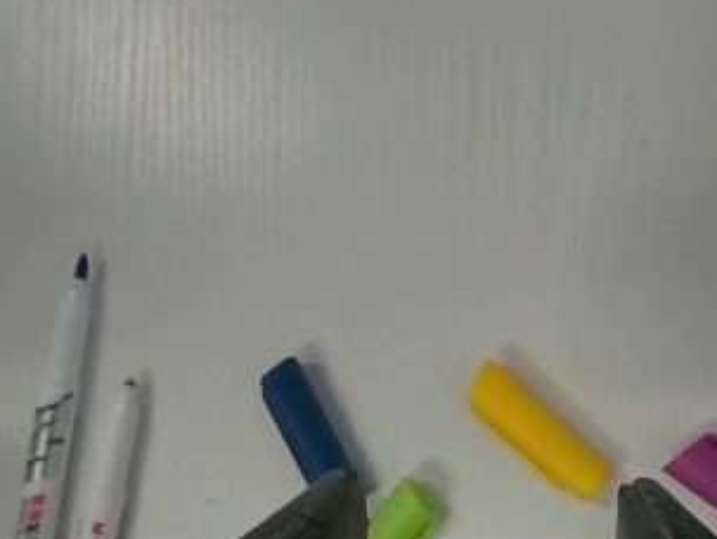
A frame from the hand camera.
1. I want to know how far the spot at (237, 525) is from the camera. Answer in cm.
25.7
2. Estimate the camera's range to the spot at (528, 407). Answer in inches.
8.8
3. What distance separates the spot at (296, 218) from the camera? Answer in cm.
25.4
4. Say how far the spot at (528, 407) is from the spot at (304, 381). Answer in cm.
6.0
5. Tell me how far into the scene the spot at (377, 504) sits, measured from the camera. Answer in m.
0.243
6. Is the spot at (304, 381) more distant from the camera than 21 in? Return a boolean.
false
